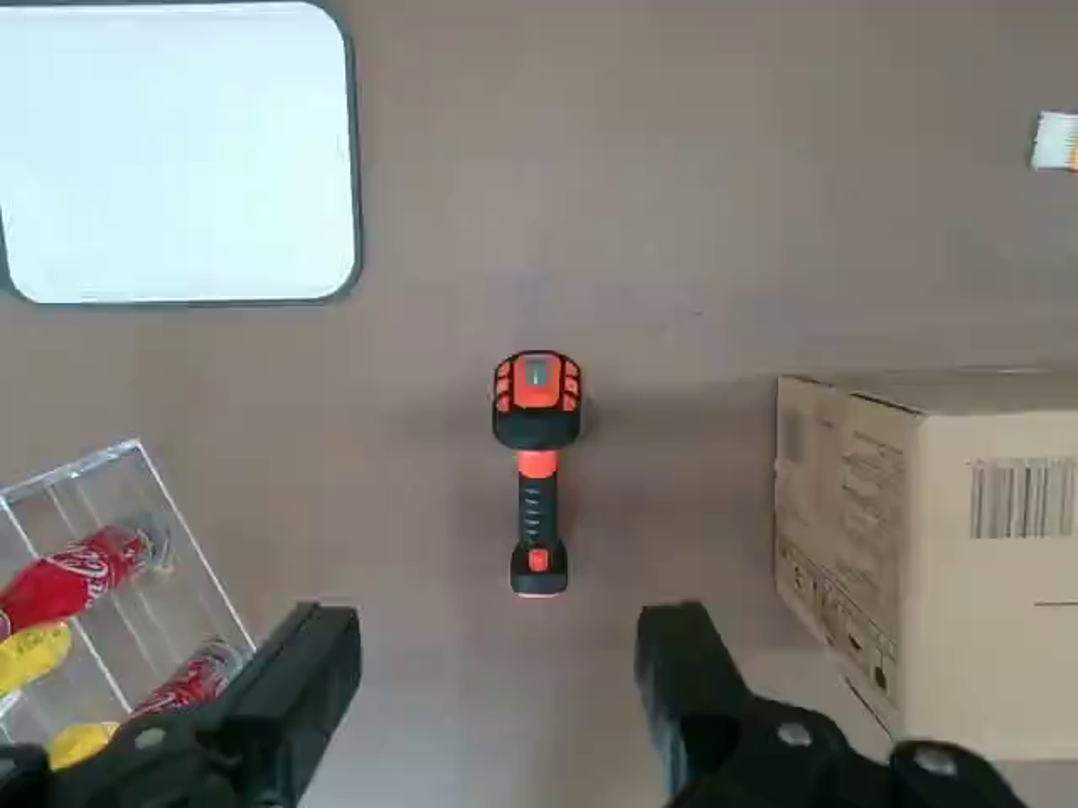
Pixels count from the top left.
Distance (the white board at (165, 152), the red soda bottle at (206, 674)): 45.5 centimeters
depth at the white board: 54.9 centimeters
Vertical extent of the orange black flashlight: 9.9 centimeters
